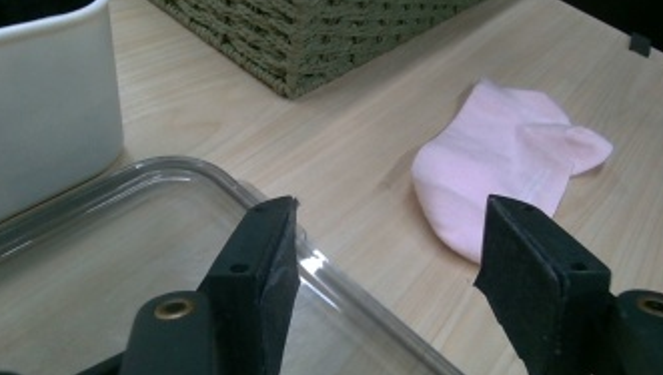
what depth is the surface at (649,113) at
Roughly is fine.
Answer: That's 34 cm.
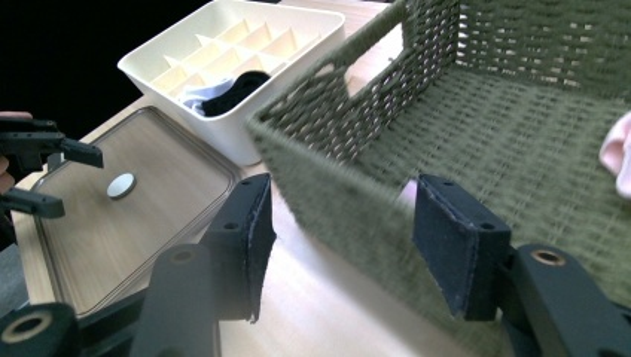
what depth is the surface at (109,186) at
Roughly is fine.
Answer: That's 39 cm.
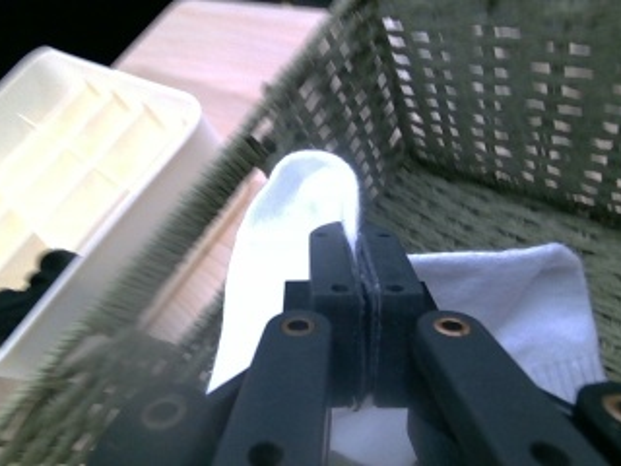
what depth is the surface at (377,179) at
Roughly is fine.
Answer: That's 24 cm.
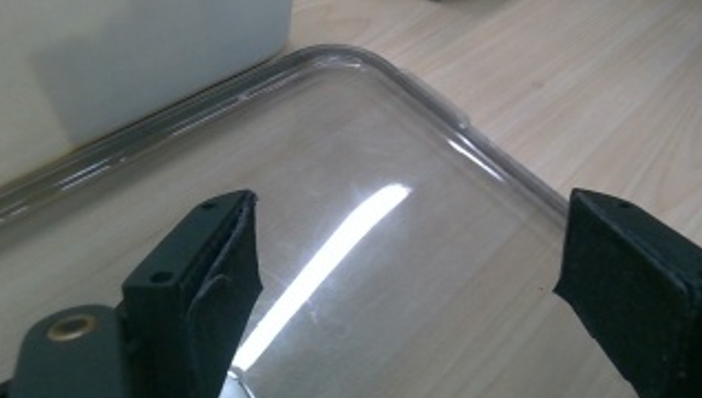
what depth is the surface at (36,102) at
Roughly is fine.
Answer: That's 15 cm.
